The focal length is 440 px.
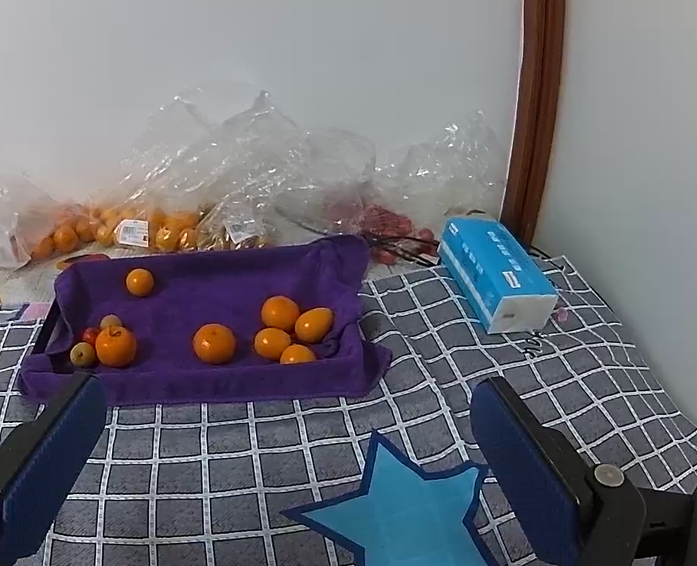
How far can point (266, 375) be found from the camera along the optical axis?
384mm

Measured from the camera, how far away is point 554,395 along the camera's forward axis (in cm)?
40.4

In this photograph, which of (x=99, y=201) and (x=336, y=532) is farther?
(x=99, y=201)

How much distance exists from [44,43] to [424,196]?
63.2 centimetres

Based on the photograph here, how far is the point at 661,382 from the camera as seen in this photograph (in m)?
0.471

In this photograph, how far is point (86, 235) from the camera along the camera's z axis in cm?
59.2

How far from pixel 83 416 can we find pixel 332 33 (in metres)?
0.632

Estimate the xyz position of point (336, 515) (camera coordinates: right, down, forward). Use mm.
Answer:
(-4, 175, 302)

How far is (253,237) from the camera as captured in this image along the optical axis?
0.587 metres

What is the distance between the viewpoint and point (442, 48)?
24.40 inches

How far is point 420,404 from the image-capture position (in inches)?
15.20

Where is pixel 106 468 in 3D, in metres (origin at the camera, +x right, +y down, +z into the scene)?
(-0.195, 0.160, 0.308)

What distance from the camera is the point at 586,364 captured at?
43.4 centimetres

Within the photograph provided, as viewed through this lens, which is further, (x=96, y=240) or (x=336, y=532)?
(x=96, y=240)

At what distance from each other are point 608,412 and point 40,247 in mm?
748

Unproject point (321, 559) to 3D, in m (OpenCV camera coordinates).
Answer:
(-0.013, 0.197, 0.271)

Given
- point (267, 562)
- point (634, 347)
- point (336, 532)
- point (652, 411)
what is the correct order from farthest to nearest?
point (634, 347) → point (652, 411) → point (336, 532) → point (267, 562)

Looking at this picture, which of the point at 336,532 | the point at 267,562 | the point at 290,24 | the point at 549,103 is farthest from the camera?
the point at 549,103

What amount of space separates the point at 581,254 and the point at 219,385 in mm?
577

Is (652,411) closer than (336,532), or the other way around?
(336,532)

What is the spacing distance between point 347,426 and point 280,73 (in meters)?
0.495

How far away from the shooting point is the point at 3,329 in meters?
0.417

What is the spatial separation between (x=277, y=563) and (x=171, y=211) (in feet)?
1.631
